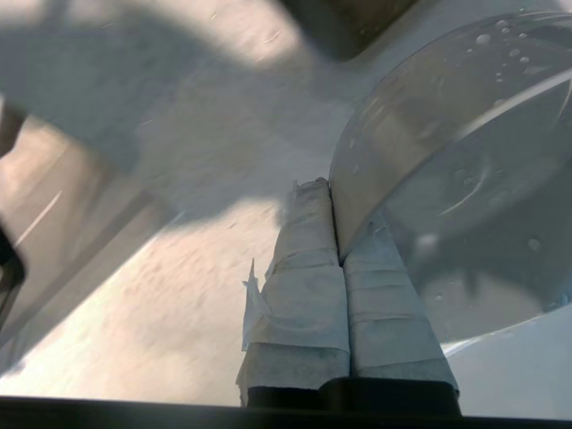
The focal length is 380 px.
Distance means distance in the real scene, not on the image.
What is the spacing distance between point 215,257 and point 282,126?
9.5 cm

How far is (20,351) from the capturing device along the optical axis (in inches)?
10.38

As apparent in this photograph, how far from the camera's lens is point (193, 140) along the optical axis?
189 mm

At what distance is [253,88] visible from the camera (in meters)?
0.179

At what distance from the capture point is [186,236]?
0.226m

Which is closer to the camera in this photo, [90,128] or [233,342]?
[90,128]

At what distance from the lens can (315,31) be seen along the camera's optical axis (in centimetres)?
17.0

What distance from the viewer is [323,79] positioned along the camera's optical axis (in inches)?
7.23

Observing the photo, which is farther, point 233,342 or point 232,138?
point 233,342

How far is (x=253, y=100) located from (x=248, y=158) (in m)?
0.032

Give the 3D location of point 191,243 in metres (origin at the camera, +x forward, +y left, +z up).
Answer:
(0.230, 0.056, -0.017)

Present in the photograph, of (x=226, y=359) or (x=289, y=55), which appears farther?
(x=226, y=359)

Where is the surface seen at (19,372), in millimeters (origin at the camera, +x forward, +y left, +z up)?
(267, 184, -109)

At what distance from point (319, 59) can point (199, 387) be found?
0.940ft

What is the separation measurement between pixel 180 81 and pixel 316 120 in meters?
0.068

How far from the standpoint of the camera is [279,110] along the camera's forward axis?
0.189 meters

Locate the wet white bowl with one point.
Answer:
(477, 149)

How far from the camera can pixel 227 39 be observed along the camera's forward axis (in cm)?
16.4
